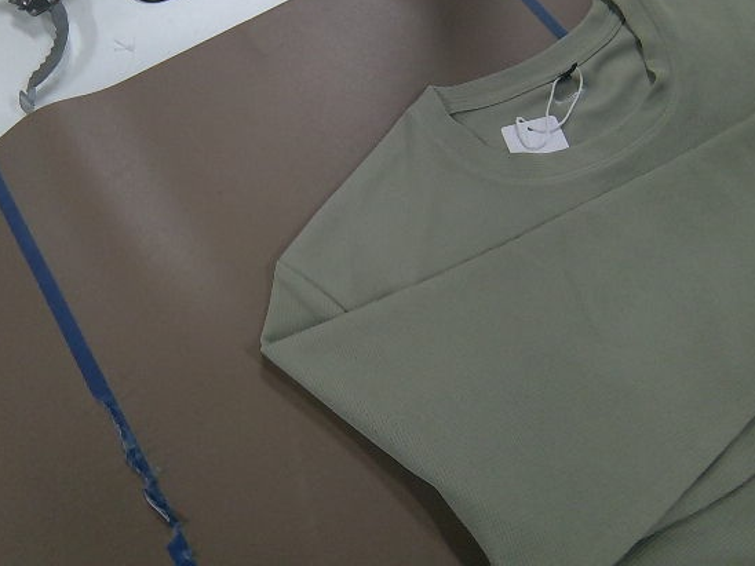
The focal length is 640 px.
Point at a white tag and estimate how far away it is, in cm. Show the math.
Pixel: (533, 128)
Opposite edges: (505, 144), (562, 131)
Apparent size = √((562 − 505)² + (144 − 131)²) = 58 px
Real size ≈ 4.3 cm
Distance from the camera = focal length × real size ÷ apparent size = 640 × 4.3 ÷ 58 = 47.4 cm
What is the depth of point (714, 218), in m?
0.433
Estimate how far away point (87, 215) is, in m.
0.402
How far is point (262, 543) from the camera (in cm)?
33.8
